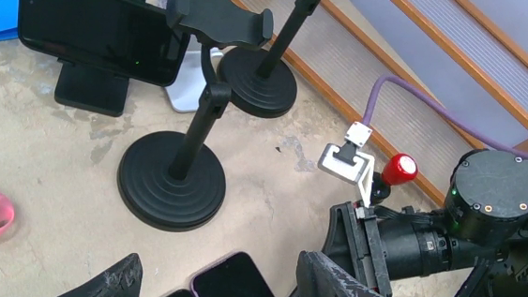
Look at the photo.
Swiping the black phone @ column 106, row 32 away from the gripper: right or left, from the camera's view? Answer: left
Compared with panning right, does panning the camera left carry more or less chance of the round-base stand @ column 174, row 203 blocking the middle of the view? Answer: more
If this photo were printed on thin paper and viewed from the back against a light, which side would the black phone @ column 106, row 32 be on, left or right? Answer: right
